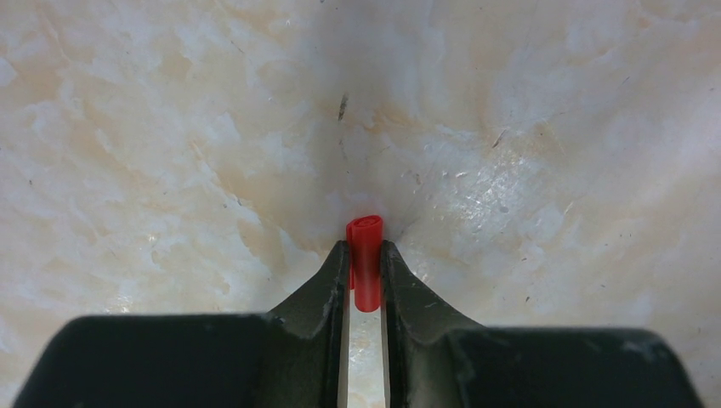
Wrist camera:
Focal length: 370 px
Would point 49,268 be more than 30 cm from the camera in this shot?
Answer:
no
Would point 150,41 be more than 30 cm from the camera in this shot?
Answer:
no
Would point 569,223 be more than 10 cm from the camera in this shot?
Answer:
yes
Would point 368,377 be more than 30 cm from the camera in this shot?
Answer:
no
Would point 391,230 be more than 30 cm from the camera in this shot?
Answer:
no
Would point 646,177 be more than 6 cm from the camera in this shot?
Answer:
yes
